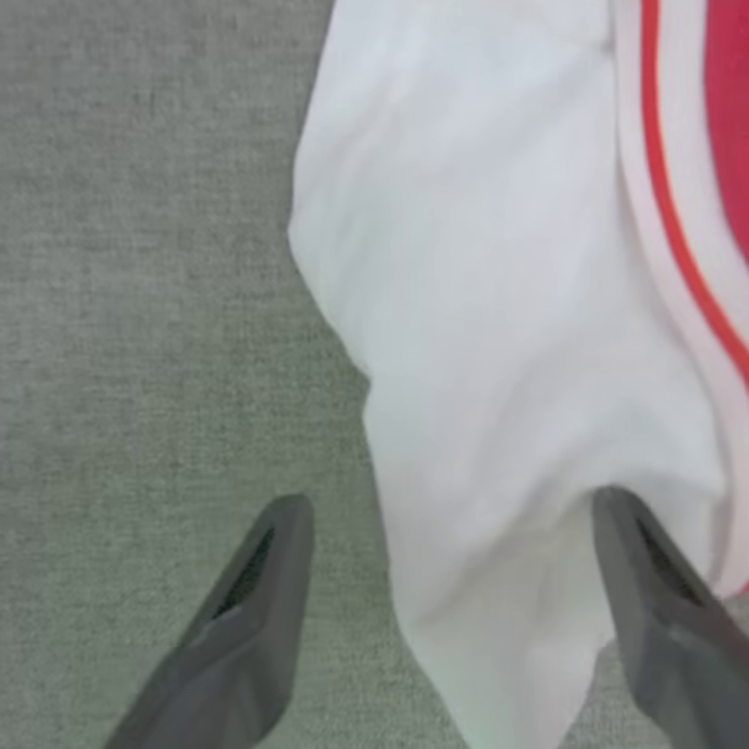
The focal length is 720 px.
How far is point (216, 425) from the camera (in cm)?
14.3
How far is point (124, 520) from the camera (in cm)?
14.4
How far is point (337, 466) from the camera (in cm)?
14.5
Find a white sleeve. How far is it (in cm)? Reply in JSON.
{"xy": [478, 337], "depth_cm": 13.4}
